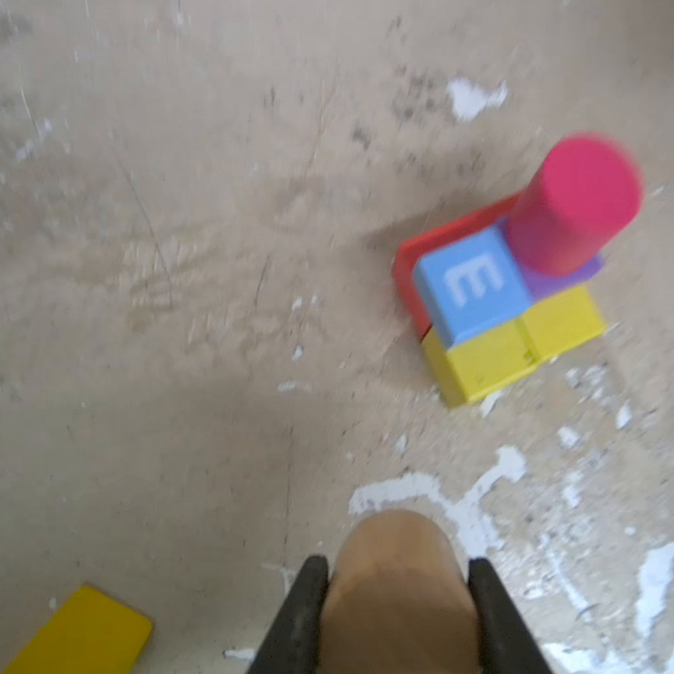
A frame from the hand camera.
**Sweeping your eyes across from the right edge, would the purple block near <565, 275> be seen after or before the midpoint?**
before

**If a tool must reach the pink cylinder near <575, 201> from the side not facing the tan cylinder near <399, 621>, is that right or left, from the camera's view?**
right

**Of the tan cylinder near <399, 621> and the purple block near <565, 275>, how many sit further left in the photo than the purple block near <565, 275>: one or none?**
one

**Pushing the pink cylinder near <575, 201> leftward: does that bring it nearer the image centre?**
yes

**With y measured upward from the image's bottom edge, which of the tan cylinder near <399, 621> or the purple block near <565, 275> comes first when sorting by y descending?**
the purple block

